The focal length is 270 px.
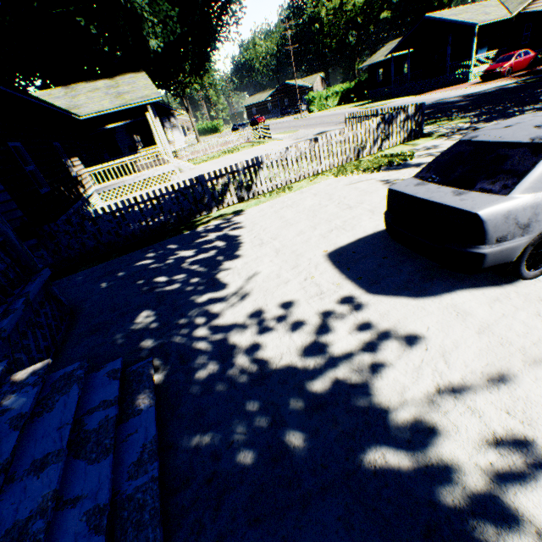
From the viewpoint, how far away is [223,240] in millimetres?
6996

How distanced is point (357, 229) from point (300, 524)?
4923mm

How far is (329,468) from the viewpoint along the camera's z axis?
2236mm

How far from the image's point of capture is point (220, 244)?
686 cm

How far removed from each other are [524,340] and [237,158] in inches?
786

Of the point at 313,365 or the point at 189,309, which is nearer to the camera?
the point at 313,365

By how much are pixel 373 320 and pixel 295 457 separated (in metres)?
1.86

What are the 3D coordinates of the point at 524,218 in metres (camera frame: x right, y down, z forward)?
(2.77, -0.57, 2.96)

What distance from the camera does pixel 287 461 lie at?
2.35m

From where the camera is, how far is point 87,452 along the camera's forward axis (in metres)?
2.46

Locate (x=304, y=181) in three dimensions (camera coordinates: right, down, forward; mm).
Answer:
(1232, -3292, 9984)

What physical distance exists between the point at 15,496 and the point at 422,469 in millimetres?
3118

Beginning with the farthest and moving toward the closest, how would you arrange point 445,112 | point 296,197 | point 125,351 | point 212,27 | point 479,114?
point 212,27 → point 445,112 → point 479,114 → point 296,197 → point 125,351

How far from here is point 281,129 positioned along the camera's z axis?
32188 millimetres

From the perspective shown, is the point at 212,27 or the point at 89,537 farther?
the point at 212,27

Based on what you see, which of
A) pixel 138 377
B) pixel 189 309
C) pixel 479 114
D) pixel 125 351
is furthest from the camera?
pixel 479 114

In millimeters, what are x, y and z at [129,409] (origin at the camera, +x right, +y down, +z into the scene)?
(-1570, 1533, 3000)

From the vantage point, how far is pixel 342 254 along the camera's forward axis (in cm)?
505

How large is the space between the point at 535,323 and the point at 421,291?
116 cm

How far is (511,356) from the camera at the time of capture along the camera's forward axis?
267 centimetres

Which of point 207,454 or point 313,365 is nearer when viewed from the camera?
point 207,454

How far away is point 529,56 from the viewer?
23266 millimetres

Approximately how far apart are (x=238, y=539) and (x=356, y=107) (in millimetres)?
41959
